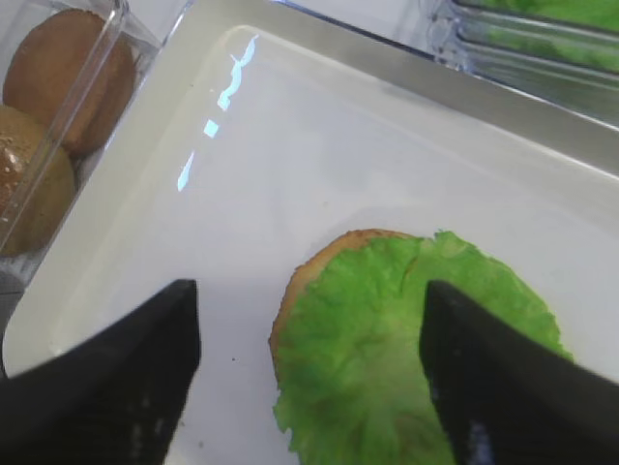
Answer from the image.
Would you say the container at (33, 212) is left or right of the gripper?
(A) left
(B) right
A
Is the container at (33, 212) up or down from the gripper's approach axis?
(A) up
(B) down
B
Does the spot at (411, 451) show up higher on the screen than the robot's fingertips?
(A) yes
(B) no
B
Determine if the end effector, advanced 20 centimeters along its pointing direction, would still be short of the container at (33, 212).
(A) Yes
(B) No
B
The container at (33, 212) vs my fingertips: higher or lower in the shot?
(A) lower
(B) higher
B
